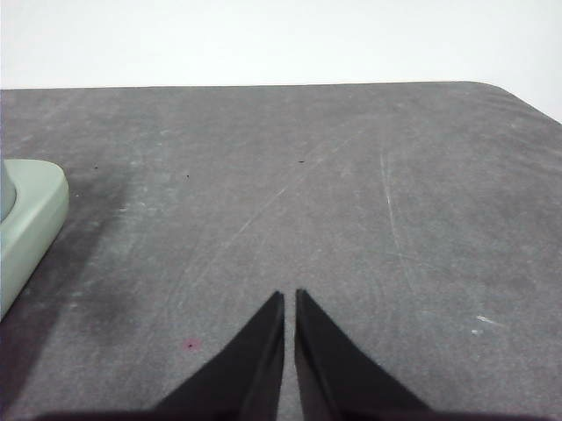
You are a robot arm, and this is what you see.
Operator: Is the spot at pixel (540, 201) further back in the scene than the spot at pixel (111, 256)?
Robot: yep
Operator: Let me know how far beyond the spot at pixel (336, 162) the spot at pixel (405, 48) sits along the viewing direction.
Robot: 0.23 m
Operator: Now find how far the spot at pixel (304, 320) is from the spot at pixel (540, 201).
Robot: 0.38 m
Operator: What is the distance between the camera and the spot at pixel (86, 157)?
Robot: 0.45 m
